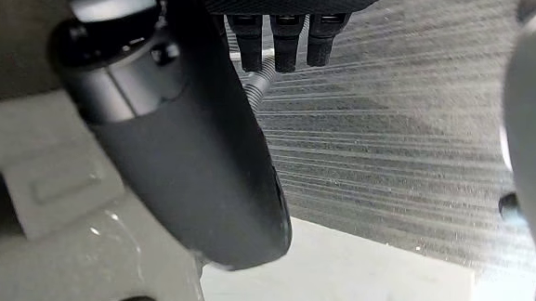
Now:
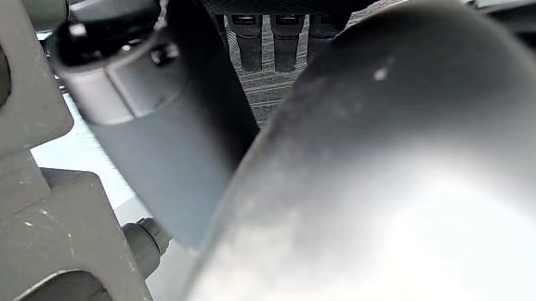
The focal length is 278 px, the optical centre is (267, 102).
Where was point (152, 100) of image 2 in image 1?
moved
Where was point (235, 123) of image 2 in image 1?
on the gripper
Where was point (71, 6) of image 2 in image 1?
on the gripper
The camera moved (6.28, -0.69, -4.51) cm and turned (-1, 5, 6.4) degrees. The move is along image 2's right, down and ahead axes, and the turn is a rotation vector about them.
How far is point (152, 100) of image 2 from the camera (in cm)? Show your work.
Match in image 1: it moved, so can't triangulate
Depth ≈ 5.4 cm
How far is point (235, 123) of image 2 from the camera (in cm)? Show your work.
Match in image 1: it moves with the camera, so can't triangulate
Depth ≈ 6.8 cm
